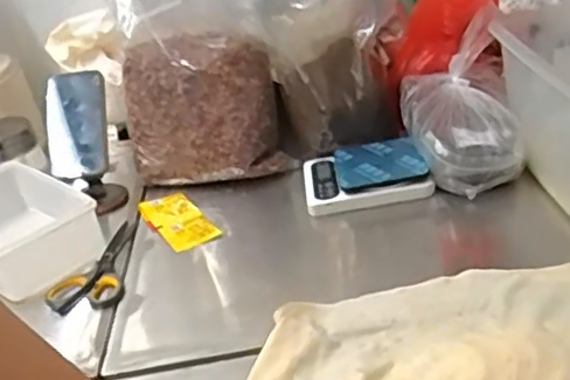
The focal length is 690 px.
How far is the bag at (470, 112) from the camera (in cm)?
95.5
